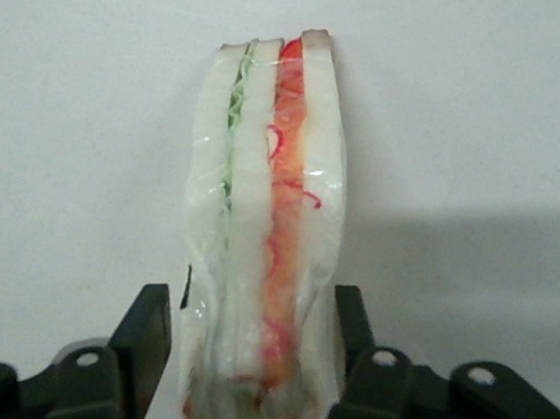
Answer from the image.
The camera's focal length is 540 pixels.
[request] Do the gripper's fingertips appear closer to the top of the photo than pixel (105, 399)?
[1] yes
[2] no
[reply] 1
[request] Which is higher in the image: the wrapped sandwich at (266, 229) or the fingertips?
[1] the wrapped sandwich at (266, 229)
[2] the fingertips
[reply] 1
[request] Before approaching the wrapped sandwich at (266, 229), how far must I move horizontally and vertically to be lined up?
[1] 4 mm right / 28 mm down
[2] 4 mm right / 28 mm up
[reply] 2
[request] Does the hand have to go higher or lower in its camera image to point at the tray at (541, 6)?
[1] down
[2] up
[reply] 2
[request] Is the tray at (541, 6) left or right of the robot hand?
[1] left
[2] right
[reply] 2
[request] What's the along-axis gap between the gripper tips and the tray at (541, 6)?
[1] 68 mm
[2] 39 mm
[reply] 1
